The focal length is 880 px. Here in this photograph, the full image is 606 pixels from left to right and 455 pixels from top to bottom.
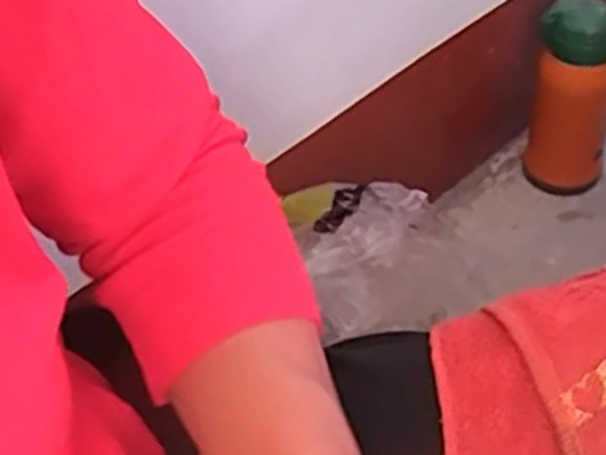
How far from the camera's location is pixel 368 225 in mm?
671

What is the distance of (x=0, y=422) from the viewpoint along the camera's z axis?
254 millimetres

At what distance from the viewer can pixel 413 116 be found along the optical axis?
82.9 cm

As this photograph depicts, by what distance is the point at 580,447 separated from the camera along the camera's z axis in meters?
0.296

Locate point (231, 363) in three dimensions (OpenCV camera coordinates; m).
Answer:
(-0.025, 0.047, 0.305)

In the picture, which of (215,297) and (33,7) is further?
(215,297)

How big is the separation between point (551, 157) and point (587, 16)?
202 mm

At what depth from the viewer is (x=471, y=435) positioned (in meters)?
0.325

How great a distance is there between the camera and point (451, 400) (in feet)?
1.110

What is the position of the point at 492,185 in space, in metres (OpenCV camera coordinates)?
(0.205, -0.045, 0.944)

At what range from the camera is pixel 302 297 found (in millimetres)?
331

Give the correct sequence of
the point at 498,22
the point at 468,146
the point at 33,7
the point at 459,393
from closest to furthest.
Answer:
the point at 33,7 < the point at 459,393 < the point at 498,22 < the point at 468,146

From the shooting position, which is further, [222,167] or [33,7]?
[222,167]

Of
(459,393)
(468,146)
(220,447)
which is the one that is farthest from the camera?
(468,146)

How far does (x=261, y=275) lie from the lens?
1.073ft

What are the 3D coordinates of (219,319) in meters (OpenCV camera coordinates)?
(-0.030, 0.033, 0.317)

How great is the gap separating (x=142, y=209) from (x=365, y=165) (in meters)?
0.500

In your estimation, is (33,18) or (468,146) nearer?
(33,18)

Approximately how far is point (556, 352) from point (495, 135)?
670 mm

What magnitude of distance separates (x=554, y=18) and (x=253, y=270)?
57.7 centimetres

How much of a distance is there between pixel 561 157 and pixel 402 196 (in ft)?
1.133

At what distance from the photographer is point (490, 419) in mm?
323

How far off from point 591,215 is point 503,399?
24.27 inches
